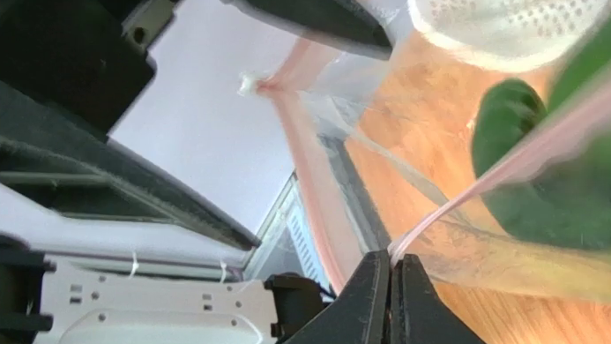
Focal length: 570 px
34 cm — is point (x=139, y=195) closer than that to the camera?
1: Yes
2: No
1: Yes
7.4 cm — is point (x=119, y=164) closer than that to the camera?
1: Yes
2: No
2: No
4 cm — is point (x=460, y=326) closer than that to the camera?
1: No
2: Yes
1: No
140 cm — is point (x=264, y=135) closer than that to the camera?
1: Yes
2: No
1: Yes
